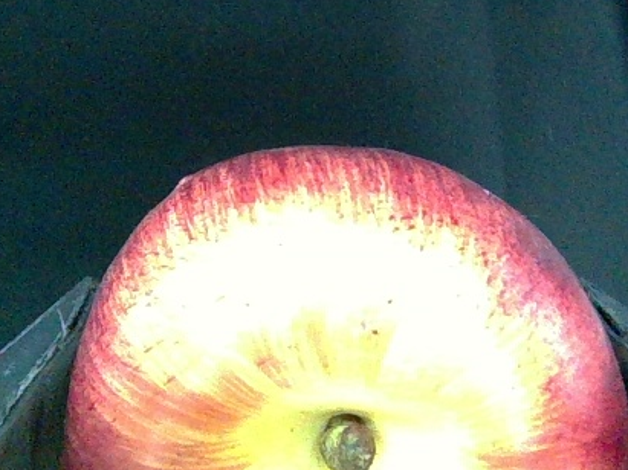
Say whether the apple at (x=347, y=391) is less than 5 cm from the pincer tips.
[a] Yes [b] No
a
